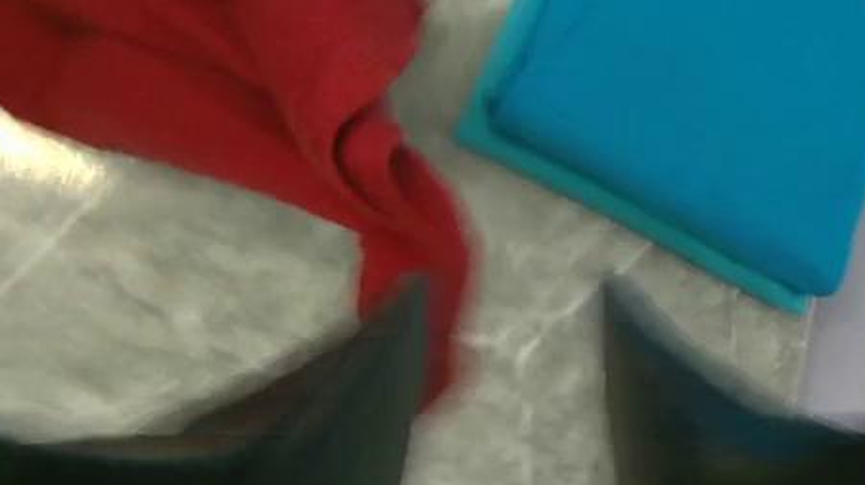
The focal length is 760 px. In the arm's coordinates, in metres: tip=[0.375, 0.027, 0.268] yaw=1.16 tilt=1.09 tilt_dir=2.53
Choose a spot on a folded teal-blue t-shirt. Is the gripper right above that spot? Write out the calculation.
Folded teal-blue t-shirt: at (714, 68)
Spot straight below the gripper: (352, 313)
Gap right in the picture ≈ 0.188 m
Gap up in the picture ≈ 0.140 m
Picture right, in the arm's axes = (cos(yaw), sin(yaw)) = (cos(1.16), sin(1.16)) = (0.399, 0.917)
Picture up, in the arm's axes = (-sin(yaw), cos(yaw)) = (-0.917, 0.399)
Move = gap right × picture right + gap up × picture up = 0.188 × (0.399, 0.917) + 0.140 × (-0.917, 0.399) = (-0.053, 0.228) m
Target = tip + move = (0.375, 0.027) + (-0.053, 0.228) = (0.322, 0.255) m
Distance to move = √((-0.053)² + 0.228²) = 0.234 m
Lined up (within 0.02 m)? 0.234 ≥ 0.02, so no
